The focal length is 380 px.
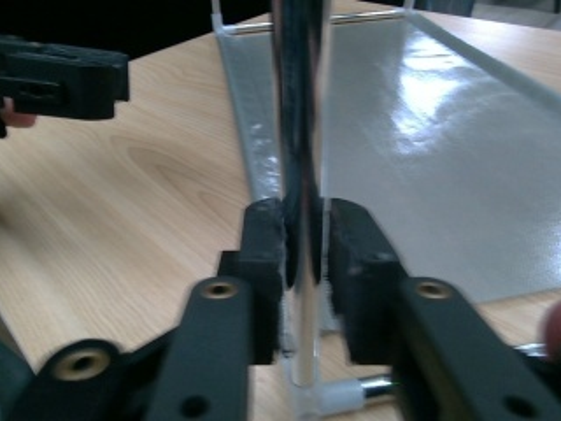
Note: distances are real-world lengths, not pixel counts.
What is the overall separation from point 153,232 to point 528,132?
28.0 cm

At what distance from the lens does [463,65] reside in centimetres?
38.7

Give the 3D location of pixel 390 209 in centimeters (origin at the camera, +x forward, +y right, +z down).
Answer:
(23.3, 6.6, -0.1)

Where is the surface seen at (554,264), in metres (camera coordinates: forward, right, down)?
(0.196, 0.140, 0.027)

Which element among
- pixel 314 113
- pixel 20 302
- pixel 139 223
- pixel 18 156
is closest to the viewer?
pixel 314 113

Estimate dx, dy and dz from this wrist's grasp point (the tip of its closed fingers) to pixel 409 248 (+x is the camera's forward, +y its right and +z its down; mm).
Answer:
(96, 63, 14)

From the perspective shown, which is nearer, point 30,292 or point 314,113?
point 314,113

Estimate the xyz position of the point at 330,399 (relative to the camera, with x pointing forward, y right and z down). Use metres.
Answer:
(0.137, 0.018, 0.068)

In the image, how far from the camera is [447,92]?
1.133ft

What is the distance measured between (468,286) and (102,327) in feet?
0.585

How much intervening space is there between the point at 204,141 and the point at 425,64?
0.817 ft

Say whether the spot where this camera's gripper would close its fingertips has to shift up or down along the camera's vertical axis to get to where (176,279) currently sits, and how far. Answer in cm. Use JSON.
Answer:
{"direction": "down", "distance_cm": 3.0}

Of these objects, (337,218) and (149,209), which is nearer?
(337,218)

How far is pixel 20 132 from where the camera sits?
1.079 feet

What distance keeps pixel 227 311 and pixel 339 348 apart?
11.7cm

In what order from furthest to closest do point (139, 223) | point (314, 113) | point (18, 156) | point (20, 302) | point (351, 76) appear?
point (351, 76), point (18, 156), point (139, 223), point (20, 302), point (314, 113)

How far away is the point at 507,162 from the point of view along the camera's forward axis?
263 millimetres

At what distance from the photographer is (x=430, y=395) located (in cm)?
6.3

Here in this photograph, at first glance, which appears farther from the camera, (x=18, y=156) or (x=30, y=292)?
(x=18, y=156)

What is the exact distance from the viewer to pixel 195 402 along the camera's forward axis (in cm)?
4.6

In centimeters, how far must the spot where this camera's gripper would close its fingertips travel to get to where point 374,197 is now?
14.0

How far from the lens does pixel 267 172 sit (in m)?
0.266

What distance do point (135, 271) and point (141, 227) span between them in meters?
0.035

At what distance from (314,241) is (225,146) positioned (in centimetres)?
22.3

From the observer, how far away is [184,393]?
0.047 m

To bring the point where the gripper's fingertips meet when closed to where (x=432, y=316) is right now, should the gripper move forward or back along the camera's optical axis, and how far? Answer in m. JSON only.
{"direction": "back", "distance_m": 0.050}

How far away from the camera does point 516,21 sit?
2.430 metres
